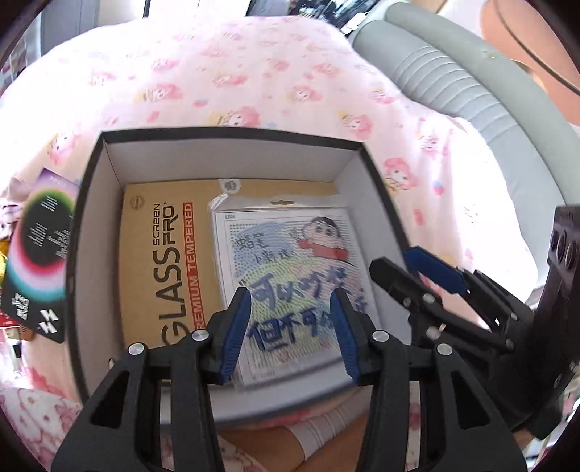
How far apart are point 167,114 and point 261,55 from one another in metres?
0.448

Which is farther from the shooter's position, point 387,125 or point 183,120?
point 387,125

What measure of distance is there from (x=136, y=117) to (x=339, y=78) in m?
0.566

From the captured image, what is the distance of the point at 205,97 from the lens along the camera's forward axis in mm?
375

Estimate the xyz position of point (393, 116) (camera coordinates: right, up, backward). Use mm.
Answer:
(271, 310, -468)

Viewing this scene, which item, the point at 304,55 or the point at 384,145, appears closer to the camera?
the point at 384,145

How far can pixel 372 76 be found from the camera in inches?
23.40

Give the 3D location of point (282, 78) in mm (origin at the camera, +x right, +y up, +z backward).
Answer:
(-14, 425, -492)

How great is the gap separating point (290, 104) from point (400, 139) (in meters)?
0.265

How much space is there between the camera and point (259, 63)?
50.7 centimetres

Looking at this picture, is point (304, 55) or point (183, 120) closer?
point (183, 120)

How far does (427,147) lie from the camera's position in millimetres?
422

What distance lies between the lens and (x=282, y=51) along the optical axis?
0.579m

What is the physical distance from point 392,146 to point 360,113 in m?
0.124

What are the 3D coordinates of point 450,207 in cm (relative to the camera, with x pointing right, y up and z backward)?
(33.2, 6.0, -36.4)

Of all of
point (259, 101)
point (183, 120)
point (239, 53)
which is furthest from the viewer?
point (239, 53)

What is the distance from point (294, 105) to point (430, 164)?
1.096 ft

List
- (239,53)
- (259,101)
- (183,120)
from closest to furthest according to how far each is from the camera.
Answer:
(183,120), (259,101), (239,53)

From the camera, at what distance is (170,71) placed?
38.2 cm

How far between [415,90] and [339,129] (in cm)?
57.5

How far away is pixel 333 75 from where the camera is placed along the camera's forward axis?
544 millimetres

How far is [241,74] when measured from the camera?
0.454m

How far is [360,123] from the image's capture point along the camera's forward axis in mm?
458
